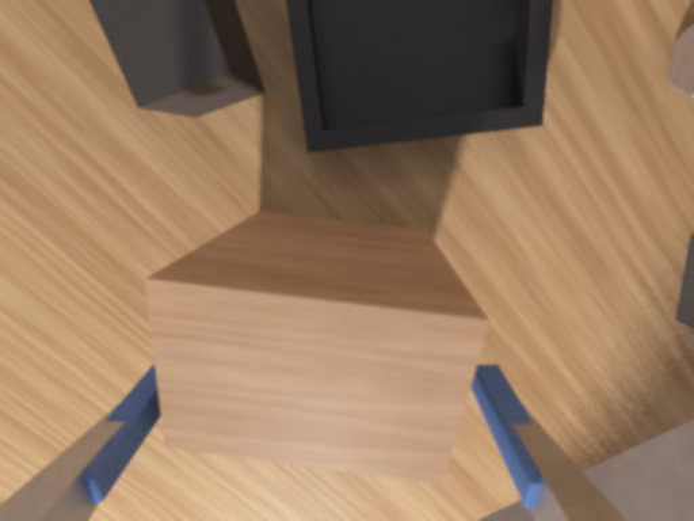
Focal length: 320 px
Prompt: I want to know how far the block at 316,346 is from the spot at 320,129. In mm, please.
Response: about 82 millimeters

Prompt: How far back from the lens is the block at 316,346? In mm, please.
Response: about 73 millimeters

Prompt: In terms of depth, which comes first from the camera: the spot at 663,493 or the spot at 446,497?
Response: the spot at 446,497

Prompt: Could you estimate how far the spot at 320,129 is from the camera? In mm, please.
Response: about 119 millimeters

